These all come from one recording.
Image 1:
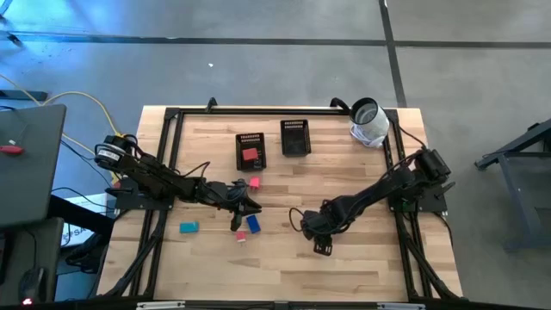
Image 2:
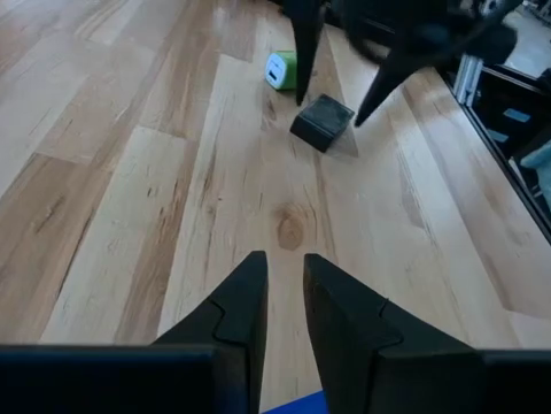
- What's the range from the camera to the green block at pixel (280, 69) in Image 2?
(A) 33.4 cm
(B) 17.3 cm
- (A)
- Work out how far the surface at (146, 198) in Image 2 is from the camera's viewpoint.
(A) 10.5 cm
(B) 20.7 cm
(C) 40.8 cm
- (B)
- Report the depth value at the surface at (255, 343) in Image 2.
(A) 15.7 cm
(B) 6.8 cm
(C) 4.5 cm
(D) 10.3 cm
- (B)
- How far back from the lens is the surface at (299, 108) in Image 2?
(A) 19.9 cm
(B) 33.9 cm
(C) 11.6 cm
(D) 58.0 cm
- (B)
